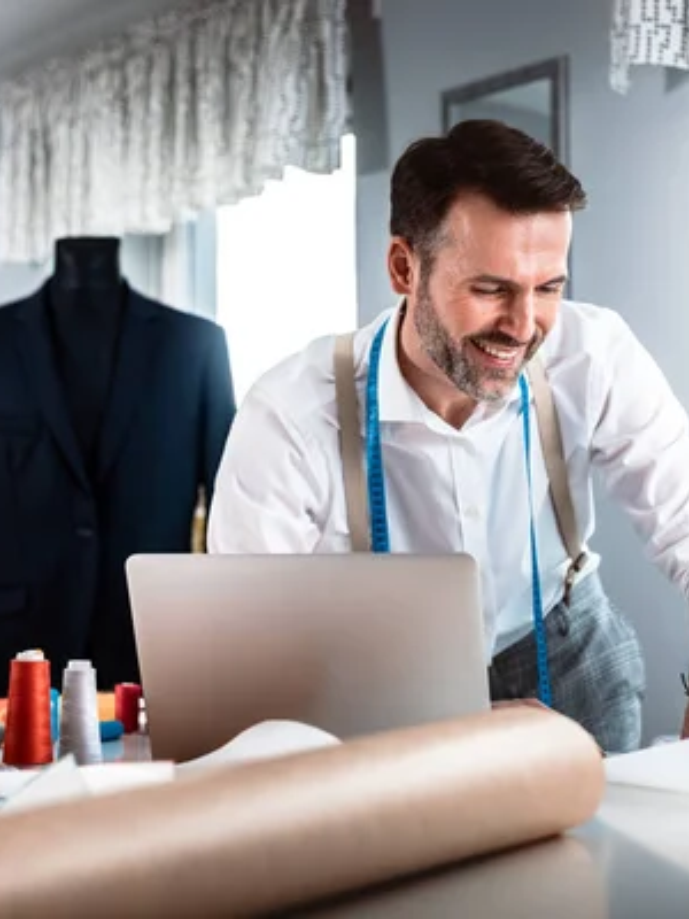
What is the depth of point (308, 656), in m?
1.282
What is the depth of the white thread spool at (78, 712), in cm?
163.2
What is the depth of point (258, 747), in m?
1.061
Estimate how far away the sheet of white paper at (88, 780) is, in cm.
83.7
